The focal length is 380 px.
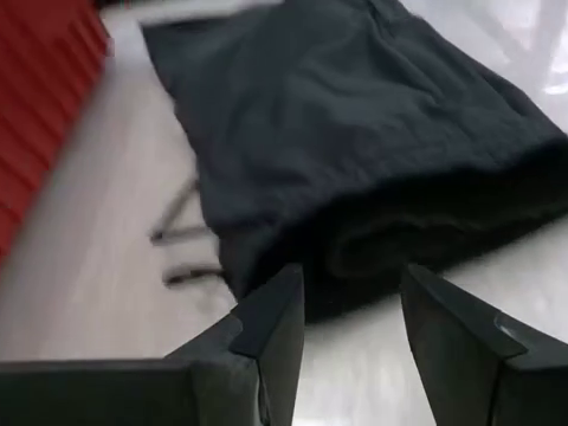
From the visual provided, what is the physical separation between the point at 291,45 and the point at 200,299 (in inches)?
9.81

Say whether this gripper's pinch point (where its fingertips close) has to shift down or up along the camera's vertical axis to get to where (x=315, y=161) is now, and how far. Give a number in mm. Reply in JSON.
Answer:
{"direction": "up", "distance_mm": 53}

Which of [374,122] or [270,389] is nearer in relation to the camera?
[270,389]

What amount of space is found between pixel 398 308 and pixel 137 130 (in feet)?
1.095

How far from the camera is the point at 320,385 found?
0.218 meters

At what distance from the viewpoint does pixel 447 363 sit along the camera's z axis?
0.241ft

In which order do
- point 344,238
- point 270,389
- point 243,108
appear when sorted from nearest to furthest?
point 270,389
point 344,238
point 243,108

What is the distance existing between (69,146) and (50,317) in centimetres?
21.0

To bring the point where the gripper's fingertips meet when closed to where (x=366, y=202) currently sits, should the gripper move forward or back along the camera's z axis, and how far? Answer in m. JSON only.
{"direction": "forward", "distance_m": 0.108}

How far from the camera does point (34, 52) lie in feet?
1.284

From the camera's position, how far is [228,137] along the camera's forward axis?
0.325 meters

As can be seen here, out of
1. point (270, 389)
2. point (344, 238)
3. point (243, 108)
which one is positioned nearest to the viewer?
point (270, 389)

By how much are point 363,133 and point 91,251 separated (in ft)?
0.801

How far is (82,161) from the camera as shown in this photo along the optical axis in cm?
41.3

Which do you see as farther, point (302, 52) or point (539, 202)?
point (302, 52)

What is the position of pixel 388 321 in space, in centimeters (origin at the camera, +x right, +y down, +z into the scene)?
(6.5, 6.7, 23.0)

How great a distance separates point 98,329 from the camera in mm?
282

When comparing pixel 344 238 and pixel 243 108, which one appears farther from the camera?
pixel 243 108

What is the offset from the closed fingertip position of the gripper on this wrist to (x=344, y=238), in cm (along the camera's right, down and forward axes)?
(1.5, -0.6, 10.8)

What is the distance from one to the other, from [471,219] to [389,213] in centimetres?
5.3

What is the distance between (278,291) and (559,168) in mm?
228

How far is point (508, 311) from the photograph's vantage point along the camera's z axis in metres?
0.214

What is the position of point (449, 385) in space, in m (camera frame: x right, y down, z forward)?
(0.033, 0.034, 0.073)

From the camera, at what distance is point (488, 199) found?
0.734 feet

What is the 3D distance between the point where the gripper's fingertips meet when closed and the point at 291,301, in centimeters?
3.2

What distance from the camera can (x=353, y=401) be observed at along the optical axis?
0.209 metres

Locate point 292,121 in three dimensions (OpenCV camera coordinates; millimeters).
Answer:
(7, -68, 285)
